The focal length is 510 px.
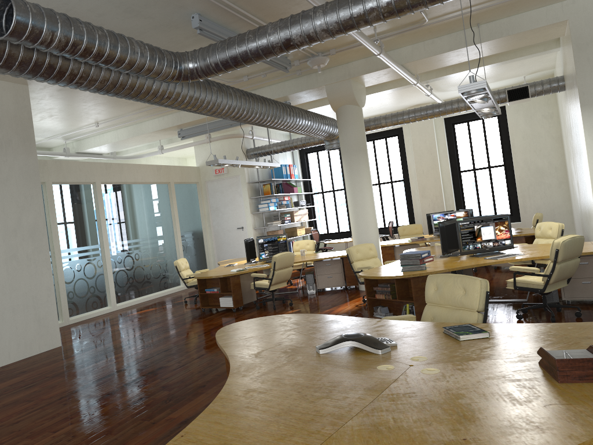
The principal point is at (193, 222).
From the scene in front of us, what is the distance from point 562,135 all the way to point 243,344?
43.7 ft

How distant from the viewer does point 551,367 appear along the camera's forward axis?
2.53 m

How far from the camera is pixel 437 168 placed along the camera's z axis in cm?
1519

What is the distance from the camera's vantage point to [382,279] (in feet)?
24.3

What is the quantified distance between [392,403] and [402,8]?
3638mm

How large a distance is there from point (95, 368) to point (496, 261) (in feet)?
18.0

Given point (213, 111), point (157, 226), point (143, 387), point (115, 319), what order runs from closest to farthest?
point (143, 387), point (213, 111), point (115, 319), point (157, 226)

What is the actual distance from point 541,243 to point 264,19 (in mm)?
5982

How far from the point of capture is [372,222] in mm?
10178

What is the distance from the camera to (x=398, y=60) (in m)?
9.35

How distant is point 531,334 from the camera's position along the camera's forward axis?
3310mm

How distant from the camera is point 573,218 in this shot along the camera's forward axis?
44.7 feet

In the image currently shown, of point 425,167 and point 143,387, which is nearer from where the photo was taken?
point 143,387

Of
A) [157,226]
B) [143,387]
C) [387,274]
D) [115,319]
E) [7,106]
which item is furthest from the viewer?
[157,226]

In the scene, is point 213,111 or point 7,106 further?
point 7,106

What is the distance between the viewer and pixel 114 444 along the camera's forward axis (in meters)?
4.27

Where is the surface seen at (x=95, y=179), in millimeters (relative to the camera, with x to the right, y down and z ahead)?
(-2296, -1004, 11951)

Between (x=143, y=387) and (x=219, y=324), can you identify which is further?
(x=219, y=324)

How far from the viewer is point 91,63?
4.94 metres

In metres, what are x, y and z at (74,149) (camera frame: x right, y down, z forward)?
(-3.28, -2.01, 14.11)

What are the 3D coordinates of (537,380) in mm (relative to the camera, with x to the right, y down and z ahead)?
(1685, 776, 2517)

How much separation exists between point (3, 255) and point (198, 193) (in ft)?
27.5

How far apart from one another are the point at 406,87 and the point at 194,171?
20.5ft
